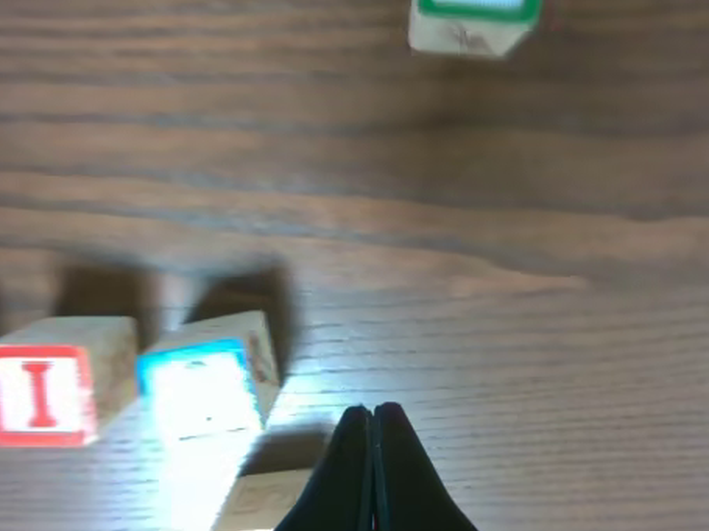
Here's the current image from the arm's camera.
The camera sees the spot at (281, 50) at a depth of 152 millimeters.
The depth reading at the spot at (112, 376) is 154 millimeters.
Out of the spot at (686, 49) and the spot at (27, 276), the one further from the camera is the spot at (27, 276).
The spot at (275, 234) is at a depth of 161 millimeters.
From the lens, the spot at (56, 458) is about 178 millimeters away.
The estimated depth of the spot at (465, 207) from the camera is 157 millimeters.
